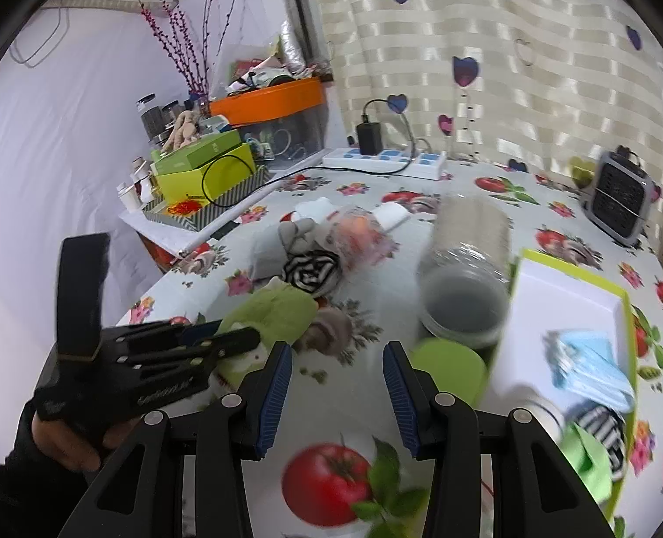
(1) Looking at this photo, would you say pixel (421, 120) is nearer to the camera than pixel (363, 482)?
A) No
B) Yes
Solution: A)
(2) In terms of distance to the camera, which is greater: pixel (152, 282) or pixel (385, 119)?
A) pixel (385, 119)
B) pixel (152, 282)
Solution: B)
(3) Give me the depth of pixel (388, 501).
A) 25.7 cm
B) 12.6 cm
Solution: B)
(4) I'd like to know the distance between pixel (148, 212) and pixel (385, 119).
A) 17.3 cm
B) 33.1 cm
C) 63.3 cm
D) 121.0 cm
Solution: C)
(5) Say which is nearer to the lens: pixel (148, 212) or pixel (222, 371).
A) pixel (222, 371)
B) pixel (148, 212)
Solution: A)
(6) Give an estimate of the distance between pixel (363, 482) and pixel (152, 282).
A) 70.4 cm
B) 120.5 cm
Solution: B)
